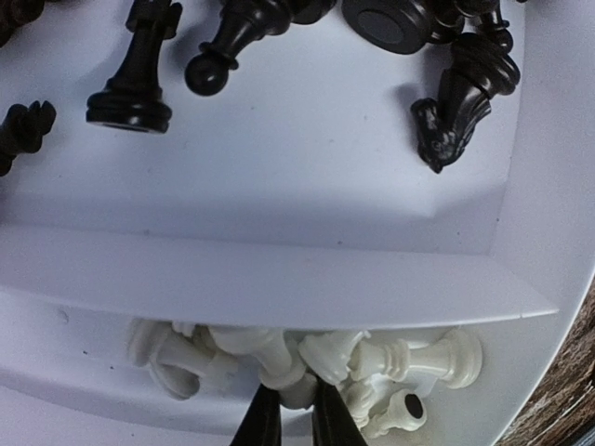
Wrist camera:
the white tray located at (279,279) vs point (398,350) farther:
point (398,350)
point (236,412) vs point (221,130) farther:
point (236,412)
point (207,271) vs point (411,368) farther:
point (411,368)
point (481,168) distance to camera (cm):
7.4
depth of point (482,290) (cm):
6.3
point (481,168) distance from the white tray located at (279,279) (cm):
6.0
